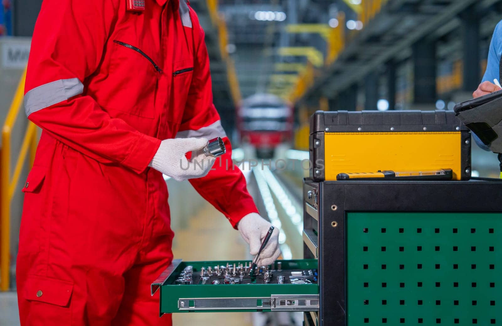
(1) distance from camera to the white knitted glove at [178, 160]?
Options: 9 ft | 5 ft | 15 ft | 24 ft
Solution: 5 ft
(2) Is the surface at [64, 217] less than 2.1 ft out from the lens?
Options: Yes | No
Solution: No
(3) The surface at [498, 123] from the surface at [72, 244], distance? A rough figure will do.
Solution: 3 ft
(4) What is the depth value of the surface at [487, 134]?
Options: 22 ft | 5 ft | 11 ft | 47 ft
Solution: 5 ft
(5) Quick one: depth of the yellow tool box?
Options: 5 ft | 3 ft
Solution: 5 ft
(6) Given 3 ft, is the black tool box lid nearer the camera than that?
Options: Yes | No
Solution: No
